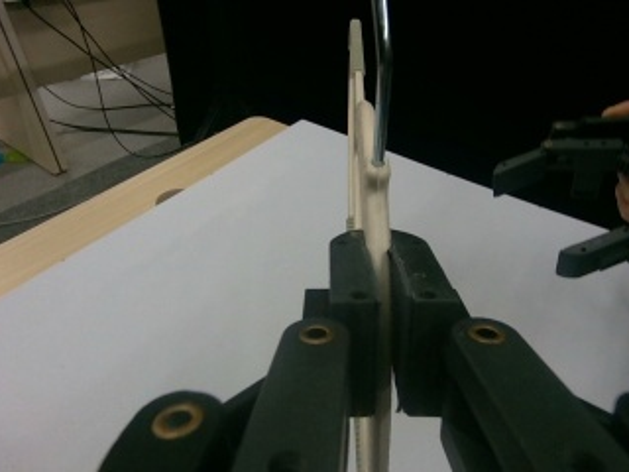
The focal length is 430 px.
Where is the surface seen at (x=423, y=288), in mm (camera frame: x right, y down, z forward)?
(21, 10, 80)

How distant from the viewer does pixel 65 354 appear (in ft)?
1.166

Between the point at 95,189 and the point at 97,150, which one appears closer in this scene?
the point at 95,189

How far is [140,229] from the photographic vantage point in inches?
18.60

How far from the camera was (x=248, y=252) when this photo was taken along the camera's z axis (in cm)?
45.0

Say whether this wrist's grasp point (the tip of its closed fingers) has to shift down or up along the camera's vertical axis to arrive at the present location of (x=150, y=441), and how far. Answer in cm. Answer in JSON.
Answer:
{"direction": "down", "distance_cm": 1.7}

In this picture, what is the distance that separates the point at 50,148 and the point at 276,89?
0.896 metres

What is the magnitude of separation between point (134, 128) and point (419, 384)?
2127 millimetres

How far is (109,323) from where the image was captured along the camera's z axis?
0.380m

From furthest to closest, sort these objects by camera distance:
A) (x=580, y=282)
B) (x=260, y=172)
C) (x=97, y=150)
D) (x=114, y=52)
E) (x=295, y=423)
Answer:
(x=97, y=150) > (x=114, y=52) > (x=260, y=172) > (x=580, y=282) > (x=295, y=423)

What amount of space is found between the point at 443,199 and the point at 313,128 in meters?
0.237

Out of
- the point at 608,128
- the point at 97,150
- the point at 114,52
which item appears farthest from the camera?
the point at 97,150

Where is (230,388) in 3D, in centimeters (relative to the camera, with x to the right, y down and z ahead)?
(-6.5, 11.9, 33.6)

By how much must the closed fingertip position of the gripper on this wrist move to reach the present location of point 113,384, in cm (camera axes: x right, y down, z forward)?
(-17.2, 10.7, 22.5)

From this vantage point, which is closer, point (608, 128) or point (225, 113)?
point (608, 128)

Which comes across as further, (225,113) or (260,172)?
(225,113)

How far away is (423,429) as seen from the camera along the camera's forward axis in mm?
312

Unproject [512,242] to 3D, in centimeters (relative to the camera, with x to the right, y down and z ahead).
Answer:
(22.6, 0.8, 47.2)

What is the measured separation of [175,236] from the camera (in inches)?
18.33

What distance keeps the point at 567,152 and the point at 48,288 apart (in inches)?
17.60

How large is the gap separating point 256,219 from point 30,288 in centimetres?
22.4

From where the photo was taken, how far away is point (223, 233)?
1.553ft

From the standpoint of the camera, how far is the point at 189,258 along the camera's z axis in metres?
0.441

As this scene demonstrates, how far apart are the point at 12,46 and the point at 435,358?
1733 millimetres

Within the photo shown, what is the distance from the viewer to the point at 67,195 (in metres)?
1.603

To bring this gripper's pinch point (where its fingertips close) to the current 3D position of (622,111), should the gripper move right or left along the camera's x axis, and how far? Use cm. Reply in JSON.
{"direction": "right", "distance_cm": 19.5}

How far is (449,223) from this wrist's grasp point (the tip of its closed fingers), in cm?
40.9
